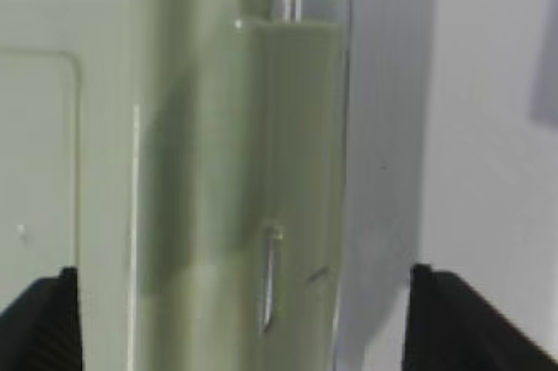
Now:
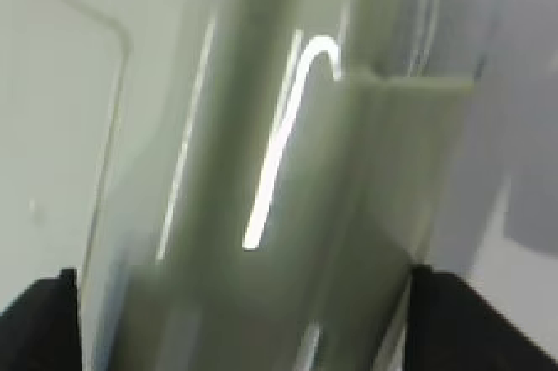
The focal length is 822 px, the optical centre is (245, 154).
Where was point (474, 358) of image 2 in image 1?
on the gripper
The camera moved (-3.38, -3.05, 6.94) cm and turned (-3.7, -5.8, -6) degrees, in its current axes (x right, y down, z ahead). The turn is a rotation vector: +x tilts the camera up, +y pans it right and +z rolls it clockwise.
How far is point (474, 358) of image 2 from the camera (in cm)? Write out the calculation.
Match in image 1: it moves with the camera, so can't triangulate
Estimated depth ≈ 9.2 cm
